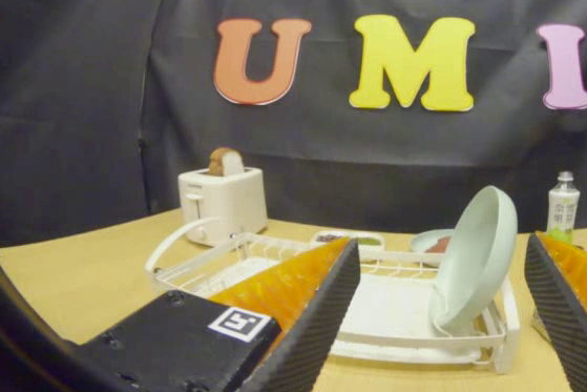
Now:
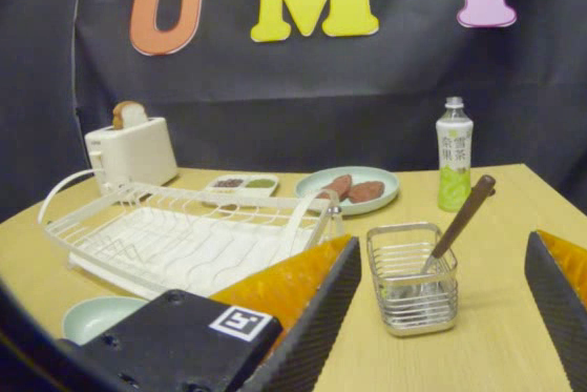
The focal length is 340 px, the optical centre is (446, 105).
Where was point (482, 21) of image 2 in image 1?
[564, 104]
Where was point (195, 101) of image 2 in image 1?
[286, 156]
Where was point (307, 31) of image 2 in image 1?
[406, 102]
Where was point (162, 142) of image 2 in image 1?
[257, 193]
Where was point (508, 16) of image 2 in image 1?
[586, 99]
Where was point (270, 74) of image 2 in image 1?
[366, 139]
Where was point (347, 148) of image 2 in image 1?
[439, 212]
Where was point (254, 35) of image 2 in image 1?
[353, 100]
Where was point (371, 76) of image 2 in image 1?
[465, 148]
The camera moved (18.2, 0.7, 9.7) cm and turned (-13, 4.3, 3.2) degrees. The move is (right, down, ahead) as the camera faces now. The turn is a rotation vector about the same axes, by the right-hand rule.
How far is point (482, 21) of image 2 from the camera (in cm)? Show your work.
Same point in image 1: (564, 104)
Lens distortion: too large to triangulate
Estimated depth ~ 90.6 cm
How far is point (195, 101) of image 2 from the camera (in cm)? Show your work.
Same point in image 1: (286, 156)
Lens distortion: too large to triangulate
Estimated depth ~ 77.0 cm
